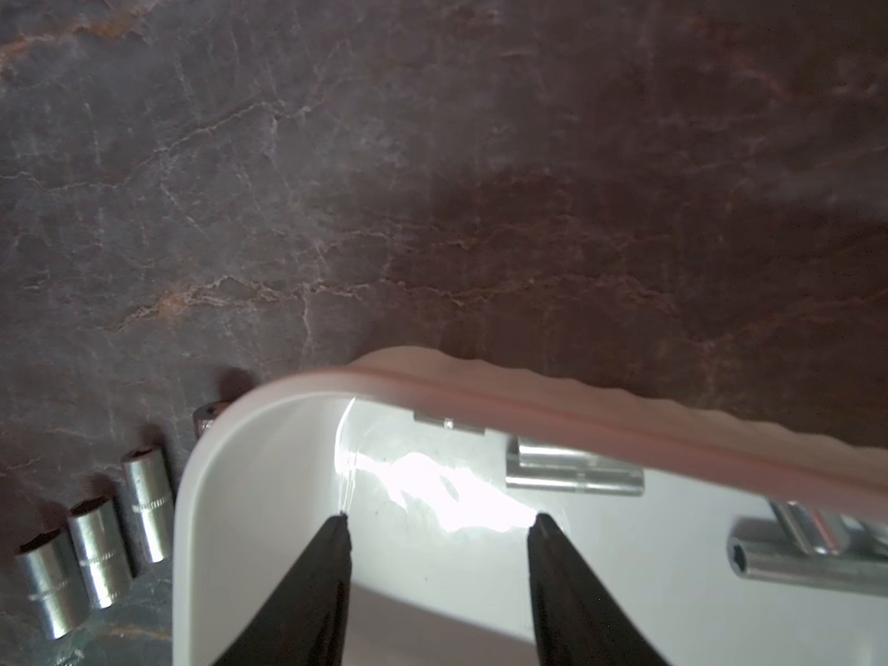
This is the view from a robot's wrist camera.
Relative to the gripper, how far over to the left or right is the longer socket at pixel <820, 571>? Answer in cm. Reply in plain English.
Measured left/right from the fingertips, the longer socket at pixel <820, 571> sits 12.4 cm right.
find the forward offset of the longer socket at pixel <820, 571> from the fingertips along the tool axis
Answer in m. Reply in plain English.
Depth-wise, along the approach, the longer socket at pixel <820, 571> lies in front of the fingers by 0.013 m.
